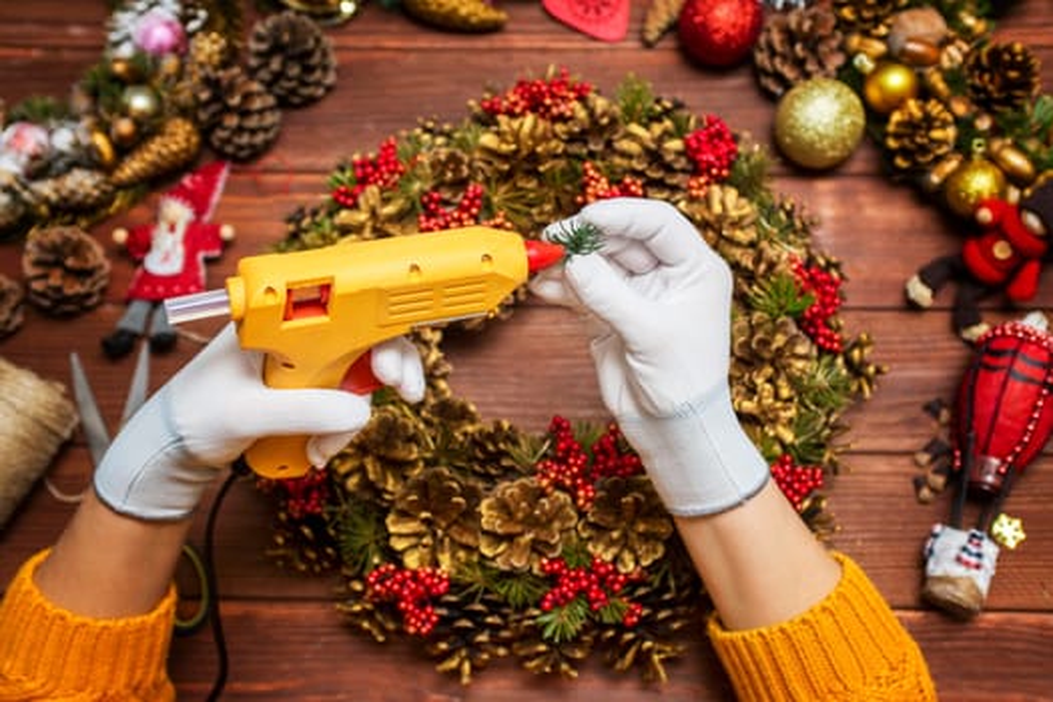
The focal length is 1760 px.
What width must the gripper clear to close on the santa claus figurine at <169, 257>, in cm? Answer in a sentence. The santa claus figurine at <169, 257> measures 6.3 cm across.
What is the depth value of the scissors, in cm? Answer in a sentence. The distance from the camera to the scissors is 106.8 cm.
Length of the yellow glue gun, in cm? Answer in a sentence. The actual length of the yellow glue gun is close to 19.2 cm.
